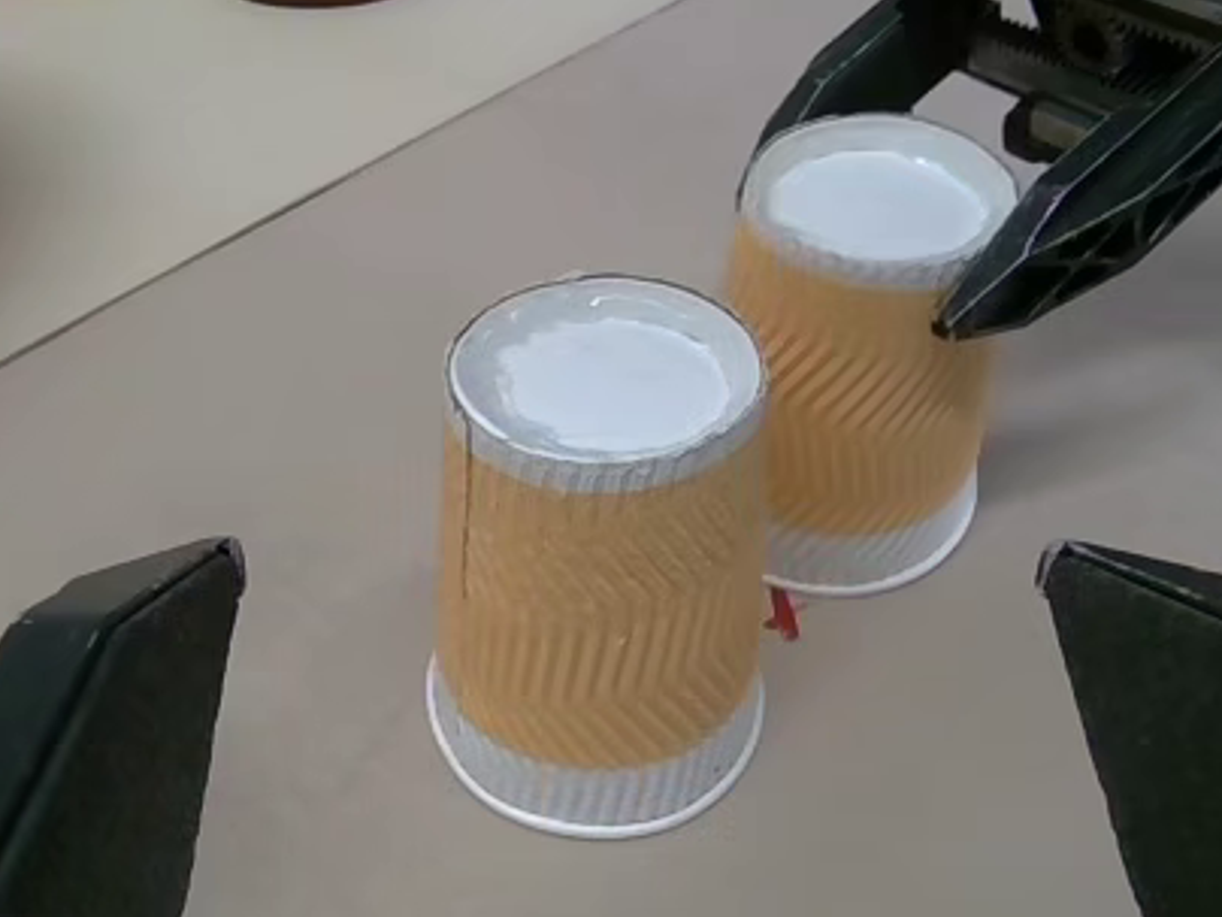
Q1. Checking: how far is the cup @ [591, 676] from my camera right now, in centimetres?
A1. roughly 19.8 cm

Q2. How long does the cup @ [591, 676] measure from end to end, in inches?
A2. roughly 4.0 in

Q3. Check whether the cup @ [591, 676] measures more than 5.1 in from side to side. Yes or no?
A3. no

